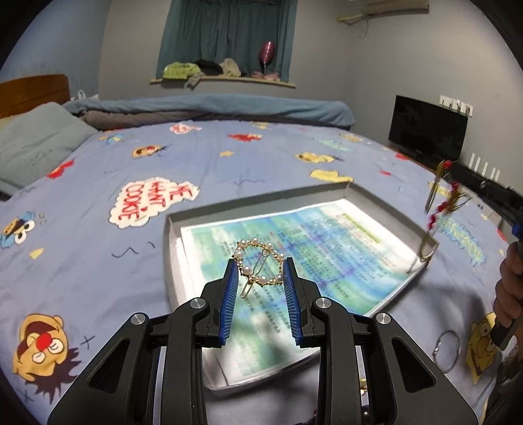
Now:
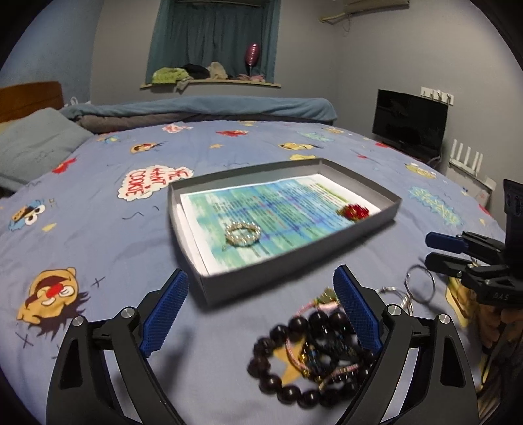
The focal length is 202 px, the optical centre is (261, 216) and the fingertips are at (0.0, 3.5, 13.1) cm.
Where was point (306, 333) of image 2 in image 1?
out of view
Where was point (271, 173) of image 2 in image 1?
[291, 200]
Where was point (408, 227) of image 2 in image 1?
[439, 273]
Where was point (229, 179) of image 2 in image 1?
[240, 210]
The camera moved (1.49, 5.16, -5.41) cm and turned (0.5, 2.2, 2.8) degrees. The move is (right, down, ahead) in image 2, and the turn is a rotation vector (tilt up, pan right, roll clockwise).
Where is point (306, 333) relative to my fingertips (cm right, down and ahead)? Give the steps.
Match in image 1: out of view, so can't triangulate
Depth ~ 12.3 cm
Right of the camera ~ 3.2 cm
Down from the camera ~ 8.3 cm
Offset = (right, down, depth) - fingertips = (3.2, 8.3, 12.3) - (0.0, 3.5, 13.1) = (3.2, 4.8, -0.8) cm
Between the fingers? no
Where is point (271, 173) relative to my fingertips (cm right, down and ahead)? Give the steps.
Match in image 1: (291, 200)
Lens distortion: small
With the camera's turn undone = (291, 200) rotated by (-0.5, -2.2, -2.8) degrees = (282, 201)
Shift in y = 201 - 173 = 28 px
Pixels from centre = 201 - 216 = -15 px
Depth = (focal length * move down - pixels from centre * move ahead) / shift = (202 * 5.16 - (-15) * (-5.41)) / 28 = (1042.32 - 81.15) / 28 = 961.17 / 28 = 34.3 cm
Right of the camera ~ 1.6 cm
Down from the camera ~ -7.4 cm
Offset = (right, down, depth) - fingertips = (1.6, -7.4, 34.3) - (0.0, 3.5, 13.1) = (1.6, -10.9, 21.2) cm
Between the fingers? no
